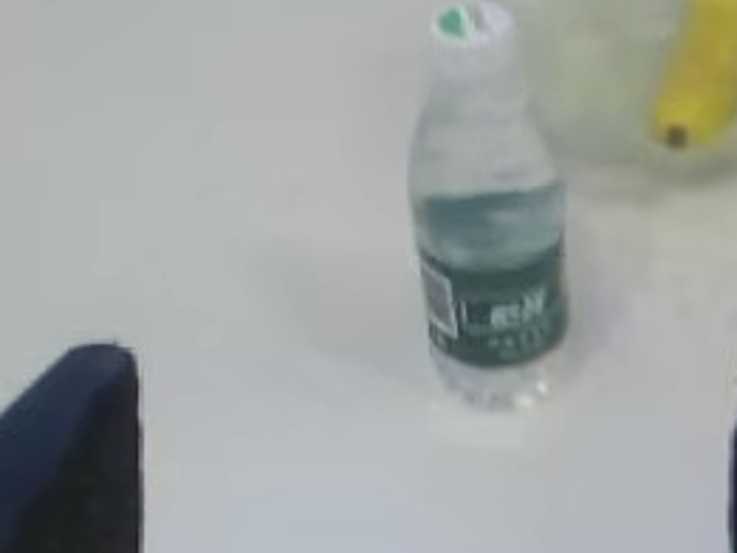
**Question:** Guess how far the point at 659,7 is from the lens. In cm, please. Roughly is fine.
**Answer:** Depth: 76 centimetres.

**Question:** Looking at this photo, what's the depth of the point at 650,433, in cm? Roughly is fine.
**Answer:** The camera is 56 centimetres from the point at 650,433.

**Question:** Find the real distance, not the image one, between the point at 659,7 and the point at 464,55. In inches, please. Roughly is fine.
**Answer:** Estimated: 13 inches.

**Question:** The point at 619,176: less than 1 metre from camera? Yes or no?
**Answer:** Yes

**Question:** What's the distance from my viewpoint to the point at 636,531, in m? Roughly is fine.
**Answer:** It's about 0.53 metres away.

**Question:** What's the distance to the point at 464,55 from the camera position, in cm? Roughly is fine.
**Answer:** Close to 48 centimetres.

